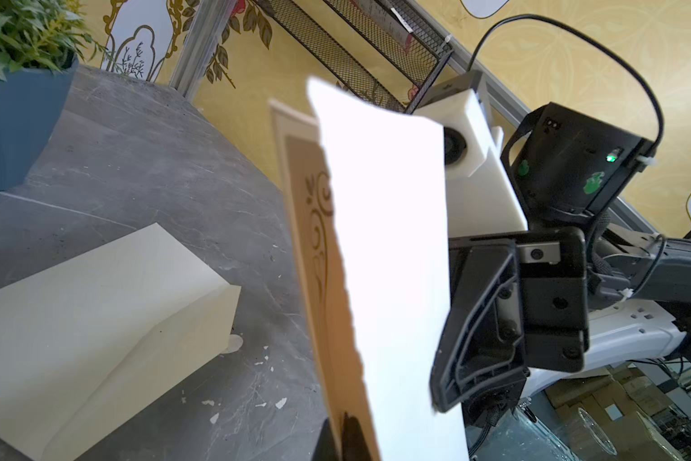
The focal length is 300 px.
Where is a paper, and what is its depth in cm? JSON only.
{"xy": [52, 358], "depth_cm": 21.4}
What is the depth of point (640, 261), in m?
0.237
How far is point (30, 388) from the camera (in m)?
0.196
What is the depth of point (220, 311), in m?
0.338
